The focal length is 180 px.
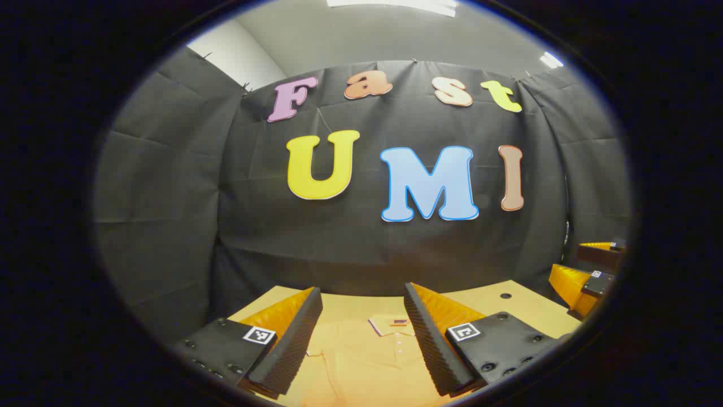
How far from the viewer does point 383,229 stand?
708 mm

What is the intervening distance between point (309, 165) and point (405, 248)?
596mm

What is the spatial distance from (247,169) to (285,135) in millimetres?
300

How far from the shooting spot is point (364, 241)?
0.717m

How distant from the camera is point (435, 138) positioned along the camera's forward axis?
0.696 m

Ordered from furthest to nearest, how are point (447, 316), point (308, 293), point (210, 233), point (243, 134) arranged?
1. point (243, 134)
2. point (210, 233)
3. point (308, 293)
4. point (447, 316)

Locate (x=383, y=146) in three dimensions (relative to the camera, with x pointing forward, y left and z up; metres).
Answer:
(0.744, -0.093, 0.300)

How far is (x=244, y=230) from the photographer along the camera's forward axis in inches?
31.60

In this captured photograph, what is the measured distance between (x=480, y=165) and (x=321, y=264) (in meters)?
0.845

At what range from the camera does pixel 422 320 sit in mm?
86

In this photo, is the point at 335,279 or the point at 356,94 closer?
the point at 335,279

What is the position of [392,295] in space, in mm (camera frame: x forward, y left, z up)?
(688, -132, -435)

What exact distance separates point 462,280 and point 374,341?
490 mm

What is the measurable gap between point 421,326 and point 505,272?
894 millimetres

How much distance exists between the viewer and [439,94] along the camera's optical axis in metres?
0.690

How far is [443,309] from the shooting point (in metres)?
0.094

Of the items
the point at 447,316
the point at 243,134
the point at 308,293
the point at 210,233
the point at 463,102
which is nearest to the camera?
the point at 447,316

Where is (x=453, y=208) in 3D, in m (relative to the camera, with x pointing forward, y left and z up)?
(0.649, -0.363, -0.007)

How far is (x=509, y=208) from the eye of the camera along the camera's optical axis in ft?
1.955

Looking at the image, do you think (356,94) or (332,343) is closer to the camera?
(332,343)

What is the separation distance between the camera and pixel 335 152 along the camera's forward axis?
789 millimetres

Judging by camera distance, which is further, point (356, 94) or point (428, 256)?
point (356, 94)

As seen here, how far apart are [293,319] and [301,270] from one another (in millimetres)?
739
